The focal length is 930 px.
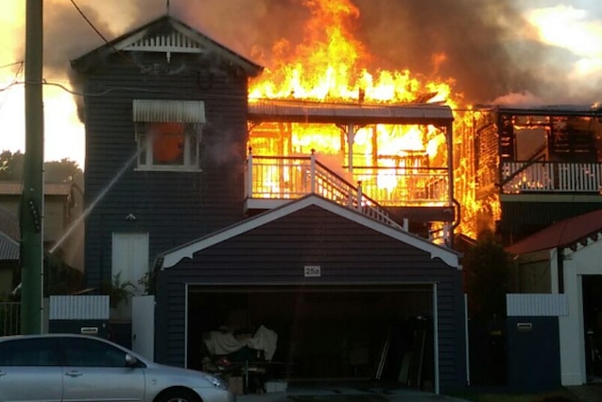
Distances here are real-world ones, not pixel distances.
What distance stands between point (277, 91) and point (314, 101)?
61.9 inches

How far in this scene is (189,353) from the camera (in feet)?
61.7

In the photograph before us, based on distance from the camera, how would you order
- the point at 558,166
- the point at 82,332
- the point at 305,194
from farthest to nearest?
the point at 558,166 → the point at 305,194 → the point at 82,332

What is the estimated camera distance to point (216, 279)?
17.1 meters

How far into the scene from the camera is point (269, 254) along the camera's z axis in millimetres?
17283

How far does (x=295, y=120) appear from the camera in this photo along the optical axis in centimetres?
2154

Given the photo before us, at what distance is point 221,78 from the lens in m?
21.4

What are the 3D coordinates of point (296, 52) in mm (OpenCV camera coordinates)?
(-128, -4014, 25030)

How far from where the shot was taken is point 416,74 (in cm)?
2614

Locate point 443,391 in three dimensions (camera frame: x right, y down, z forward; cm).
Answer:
(268, 357, 1743)

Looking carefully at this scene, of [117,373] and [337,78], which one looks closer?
[117,373]

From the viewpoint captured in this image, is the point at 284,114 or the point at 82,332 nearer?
the point at 82,332

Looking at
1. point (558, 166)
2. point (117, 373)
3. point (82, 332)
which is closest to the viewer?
point (117, 373)

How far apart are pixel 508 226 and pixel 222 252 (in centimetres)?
943

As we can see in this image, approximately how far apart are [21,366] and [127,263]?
850 cm

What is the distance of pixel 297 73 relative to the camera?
2414cm

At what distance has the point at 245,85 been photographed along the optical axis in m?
21.5

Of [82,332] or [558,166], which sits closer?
[82,332]

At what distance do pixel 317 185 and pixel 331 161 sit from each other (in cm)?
244

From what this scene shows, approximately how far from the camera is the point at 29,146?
12.8m

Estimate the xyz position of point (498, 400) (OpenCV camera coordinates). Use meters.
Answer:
(3.48, 3.51, 16.34)

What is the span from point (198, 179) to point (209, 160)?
0.50 metres

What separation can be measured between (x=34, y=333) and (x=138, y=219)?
7964 millimetres
